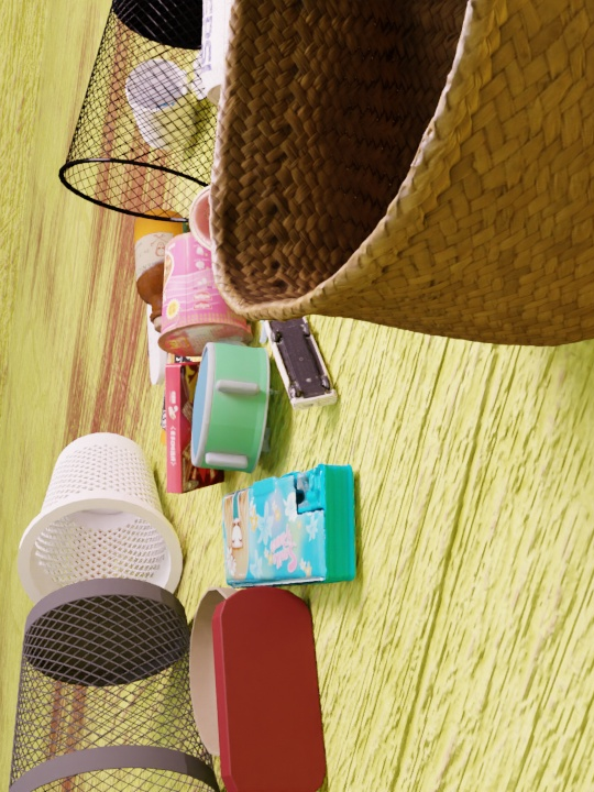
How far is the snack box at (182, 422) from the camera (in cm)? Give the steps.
Opposite edges: (168, 363), (196, 489)
Actual size ~ 13.5 cm
Size in pixels = sqrt((196 - 168)**2 + (489 - 363)**2) = 129 px
Focal length ~ 1010 px
Distance from the camera = focal length * actual size / size in pixels = 1010 * 13.5 / 129 = 105.7 cm
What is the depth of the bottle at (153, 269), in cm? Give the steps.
Opposite edges: (162, 220), (151, 321)
Actual size ~ 12.8 cm
Size in pixels = sqrt((162 - 151)**2 + (321 - 220)**2) = 102 px
Distance from the camera = focal length * actual size / size in pixels = 1010 * 12.8 / 102 = 126.7 cm
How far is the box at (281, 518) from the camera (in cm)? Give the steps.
Opposite edges: (222, 526), (355, 526)
Actual size ~ 11.6 cm
Size in pixels = 355 - 222 = 133 px
Distance from the camera = focal length * actual size / size in pixels = 1010 * 11.6 / 133 = 88.1 cm
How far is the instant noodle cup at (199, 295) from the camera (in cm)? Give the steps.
Opposite edges: (190, 231), (190, 357)
Actual size ~ 13.0 cm
Size in pixels = 357 - 231 = 126 px
Distance from the camera = focal length * actual size / size in pixels = 1010 * 13.0 / 126 = 104.2 cm
